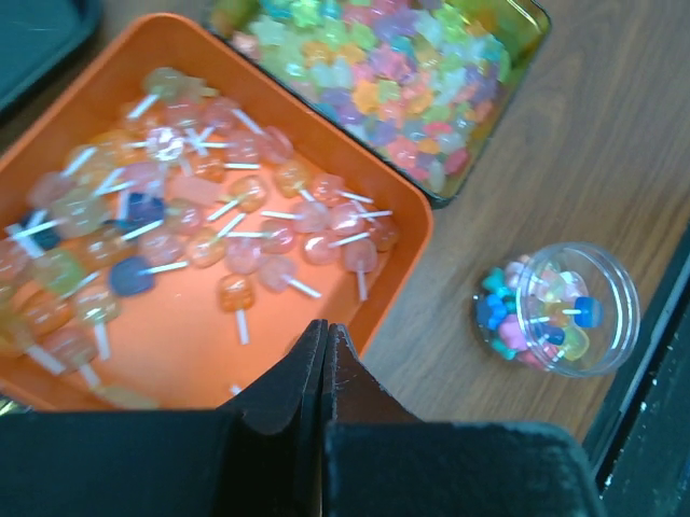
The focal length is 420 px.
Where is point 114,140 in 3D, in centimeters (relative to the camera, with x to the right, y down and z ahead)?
(-13.2, -6.7, 23.1)

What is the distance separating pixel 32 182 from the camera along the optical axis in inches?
8.27

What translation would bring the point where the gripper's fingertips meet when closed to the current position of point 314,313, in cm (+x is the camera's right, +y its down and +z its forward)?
(-1.5, 0.8, 11.1)

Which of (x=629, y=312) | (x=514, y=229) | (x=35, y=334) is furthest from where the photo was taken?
(x=514, y=229)

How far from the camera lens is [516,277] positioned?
0.279m

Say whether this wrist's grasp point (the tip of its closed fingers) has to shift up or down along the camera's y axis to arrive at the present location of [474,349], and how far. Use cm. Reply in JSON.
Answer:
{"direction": "down", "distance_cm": 3.7}

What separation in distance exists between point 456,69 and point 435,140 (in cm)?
6.6

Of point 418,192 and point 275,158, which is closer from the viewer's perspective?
point 418,192

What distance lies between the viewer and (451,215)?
0.306m

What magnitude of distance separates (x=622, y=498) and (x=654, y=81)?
1.209 feet

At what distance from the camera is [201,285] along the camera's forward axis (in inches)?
9.55

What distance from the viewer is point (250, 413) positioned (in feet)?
0.238

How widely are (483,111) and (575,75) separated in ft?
0.419

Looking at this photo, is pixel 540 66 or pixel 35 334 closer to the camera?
pixel 35 334

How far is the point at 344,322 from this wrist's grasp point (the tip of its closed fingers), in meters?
0.118

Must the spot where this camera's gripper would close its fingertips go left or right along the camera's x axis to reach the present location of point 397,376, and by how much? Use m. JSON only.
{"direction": "right", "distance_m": 0.038}

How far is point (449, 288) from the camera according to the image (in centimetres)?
29.7

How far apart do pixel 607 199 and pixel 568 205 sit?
44 millimetres

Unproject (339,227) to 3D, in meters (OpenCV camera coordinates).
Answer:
(-0.008, -0.022, 0.269)

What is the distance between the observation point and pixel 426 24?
0.308 metres

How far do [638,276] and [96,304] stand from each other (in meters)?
0.405

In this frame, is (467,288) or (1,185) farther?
(467,288)

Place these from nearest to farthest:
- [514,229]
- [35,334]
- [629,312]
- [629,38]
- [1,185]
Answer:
[1,185] → [35,334] → [629,312] → [514,229] → [629,38]

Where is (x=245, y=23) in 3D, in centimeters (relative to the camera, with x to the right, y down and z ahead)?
(-6.9, -15.5, 27.0)

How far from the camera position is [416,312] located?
287 millimetres

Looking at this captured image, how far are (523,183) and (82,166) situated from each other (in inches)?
11.79

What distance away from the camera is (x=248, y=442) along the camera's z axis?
4.0 cm
